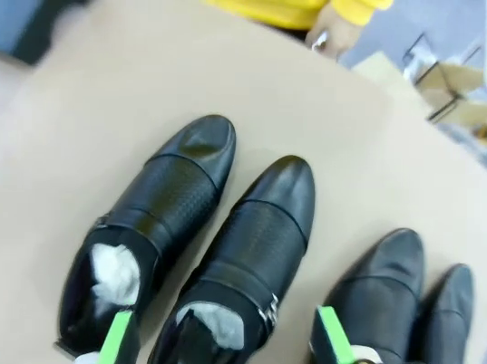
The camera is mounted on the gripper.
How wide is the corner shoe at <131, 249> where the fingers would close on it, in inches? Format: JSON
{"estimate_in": 2.7}

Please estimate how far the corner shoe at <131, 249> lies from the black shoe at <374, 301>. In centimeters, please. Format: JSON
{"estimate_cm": 21.7}

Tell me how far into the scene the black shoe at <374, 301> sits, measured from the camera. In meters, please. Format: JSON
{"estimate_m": 0.273}

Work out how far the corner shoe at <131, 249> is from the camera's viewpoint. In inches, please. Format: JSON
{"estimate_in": 9.5}

